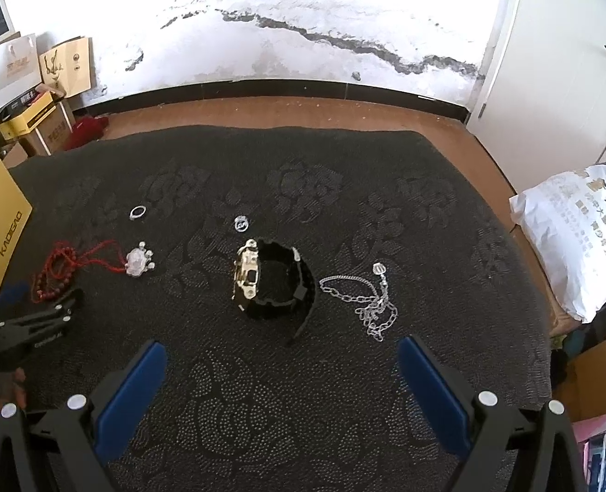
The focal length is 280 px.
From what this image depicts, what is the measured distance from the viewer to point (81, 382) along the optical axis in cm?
16.9

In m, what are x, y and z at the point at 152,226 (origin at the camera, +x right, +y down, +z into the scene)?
(-0.162, -0.023, 0.276)

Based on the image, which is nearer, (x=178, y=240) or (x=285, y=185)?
(x=178, y=240)

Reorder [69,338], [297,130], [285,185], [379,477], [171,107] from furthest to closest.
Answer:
1. [171,107]
2. [297,130]
3. [285,185]
4. [69,338]
5. [379,477]

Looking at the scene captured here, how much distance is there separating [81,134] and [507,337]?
5.765 feet

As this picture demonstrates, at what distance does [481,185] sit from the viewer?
3.664ft

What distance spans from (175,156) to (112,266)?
0.599ft

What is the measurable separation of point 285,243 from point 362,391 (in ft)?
0.51

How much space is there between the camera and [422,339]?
225 mm

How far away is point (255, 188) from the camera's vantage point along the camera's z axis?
12.45 inches

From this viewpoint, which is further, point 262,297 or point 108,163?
point 108,163

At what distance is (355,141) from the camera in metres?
0.40

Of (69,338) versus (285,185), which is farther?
(285,185)

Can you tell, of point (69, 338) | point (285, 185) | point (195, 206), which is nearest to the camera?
point (69, 338)

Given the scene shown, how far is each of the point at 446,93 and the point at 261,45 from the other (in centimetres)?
108.4

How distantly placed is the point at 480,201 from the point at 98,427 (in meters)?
0.45

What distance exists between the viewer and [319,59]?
124.3 cm

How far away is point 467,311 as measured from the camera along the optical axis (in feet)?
0.80

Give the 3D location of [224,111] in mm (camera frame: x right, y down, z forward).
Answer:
(-389, -691, 1284)

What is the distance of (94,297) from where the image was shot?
0.22 m

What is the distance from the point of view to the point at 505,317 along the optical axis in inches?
9.48

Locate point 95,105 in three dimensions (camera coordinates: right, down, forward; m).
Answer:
(-1.243, -0.893, 1.221)

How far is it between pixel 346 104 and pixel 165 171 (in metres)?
1.32
